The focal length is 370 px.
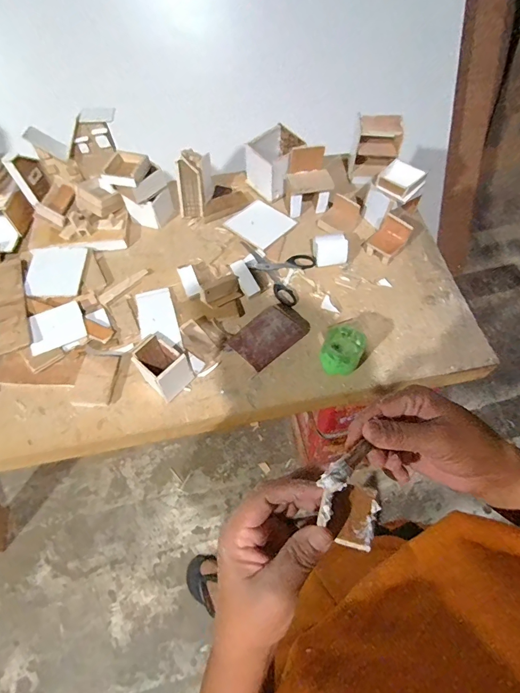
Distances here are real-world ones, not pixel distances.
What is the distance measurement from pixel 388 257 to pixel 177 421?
0.443 meters

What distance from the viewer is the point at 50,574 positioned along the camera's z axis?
1.125m

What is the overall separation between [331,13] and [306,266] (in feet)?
3.190

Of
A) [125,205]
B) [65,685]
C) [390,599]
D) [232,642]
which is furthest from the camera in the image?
[65,685]

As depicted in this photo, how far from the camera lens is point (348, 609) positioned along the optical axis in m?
0.303

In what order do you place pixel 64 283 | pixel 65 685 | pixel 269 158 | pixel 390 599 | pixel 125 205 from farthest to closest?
pixel 65 685, pixel 269 158, pixel 125 205, pixel 64 283, pixel 390 599

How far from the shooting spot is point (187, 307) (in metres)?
0.613

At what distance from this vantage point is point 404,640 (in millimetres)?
255

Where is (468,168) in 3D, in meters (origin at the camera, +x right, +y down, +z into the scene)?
(0.883, -0.754, 1.580)

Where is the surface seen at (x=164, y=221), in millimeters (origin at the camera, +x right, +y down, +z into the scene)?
(-179, -236, 708)

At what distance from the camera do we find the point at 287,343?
0.569 meters

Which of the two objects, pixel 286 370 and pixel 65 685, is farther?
pixel 65 685

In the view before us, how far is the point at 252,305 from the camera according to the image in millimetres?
625

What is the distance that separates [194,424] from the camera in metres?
0.530

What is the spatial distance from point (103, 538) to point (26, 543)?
23.9 centimetres

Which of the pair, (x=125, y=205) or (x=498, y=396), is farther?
(x=498, y=396)

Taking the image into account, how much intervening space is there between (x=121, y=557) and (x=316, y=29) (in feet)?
5.683

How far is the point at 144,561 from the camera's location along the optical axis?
1137mm

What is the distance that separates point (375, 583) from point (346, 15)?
1.435 metres

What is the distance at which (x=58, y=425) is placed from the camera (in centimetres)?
52.7

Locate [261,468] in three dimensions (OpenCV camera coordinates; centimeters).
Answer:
(0.5, 41.2, 126.0)

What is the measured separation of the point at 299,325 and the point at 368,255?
0.667 feet

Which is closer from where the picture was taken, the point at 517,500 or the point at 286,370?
the point at 517,500
